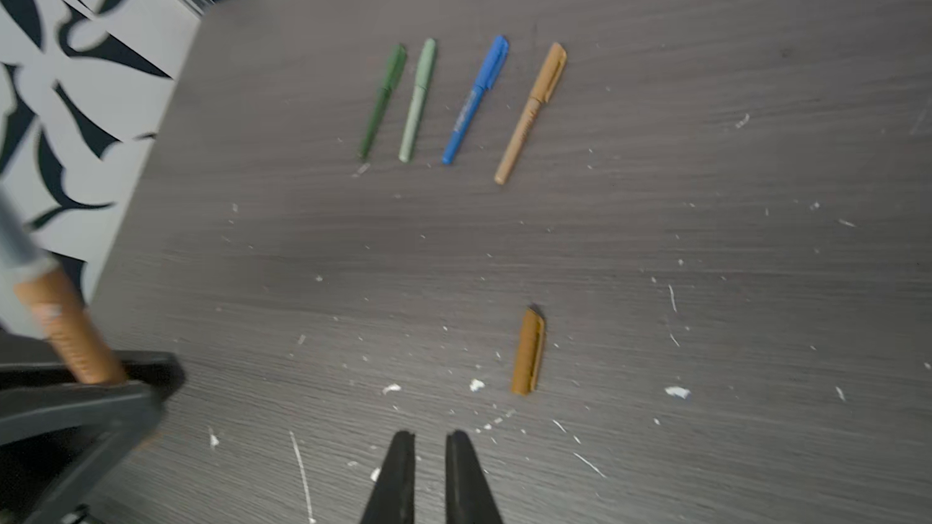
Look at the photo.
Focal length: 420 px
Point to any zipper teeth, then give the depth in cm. not in frame
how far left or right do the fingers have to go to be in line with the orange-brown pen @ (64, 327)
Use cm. 12.2 cm to the left
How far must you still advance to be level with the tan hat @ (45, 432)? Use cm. not in this picture
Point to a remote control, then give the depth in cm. not in frame
